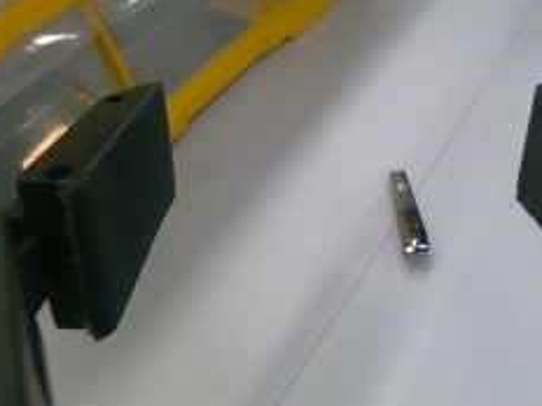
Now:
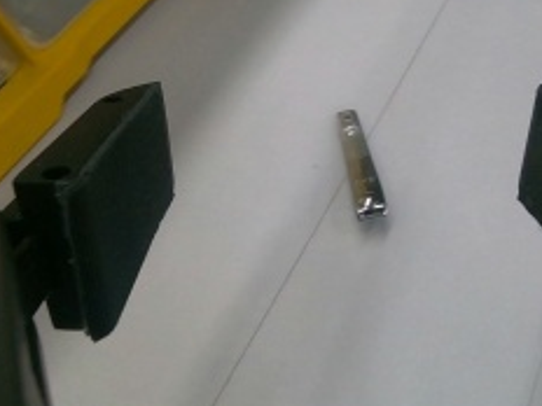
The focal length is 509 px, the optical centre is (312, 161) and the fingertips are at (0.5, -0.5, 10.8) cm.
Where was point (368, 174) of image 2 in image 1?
[415, 221]
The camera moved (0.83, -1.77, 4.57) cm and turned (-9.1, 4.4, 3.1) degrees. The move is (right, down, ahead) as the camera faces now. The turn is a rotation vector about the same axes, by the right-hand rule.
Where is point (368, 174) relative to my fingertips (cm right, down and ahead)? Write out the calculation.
Match in image 1: (415, 221)
Lens distortion: small
Without the rotation = (415, 221) rotated by (9.1, -4.4, -3.1) degrees = (375, 135)
Parallax in y = 135 - 174 = -39 px
Pixels from centre = 135 - 161 = -26 px
Depth = (focal length * move down - pixels from centre * move ahead) / parallax = (509 * (-1.77) - (-26) * 4.57) / (-39) = (-900.93 - (-118.82)) / (-39) = -782.11 / (-39) = 20.1 cm
Right of the camera = (x - centre x) * depth / focal length = (368 - 312) * 20.1 / 509 = 2.2 cm
Down from the camera = (y - centre y) * depth / focal length = (174 - 161) * 20.1 / 509 = 0.5 cm
From the fingertips = (right, down, depth) - fingertips = (2.2, 0.5, 20.1) - (0.5, -0.5, 10.8) = (1.7, 1.0, 9.3) cm
If I closed now, would that point be between the fingertips? no
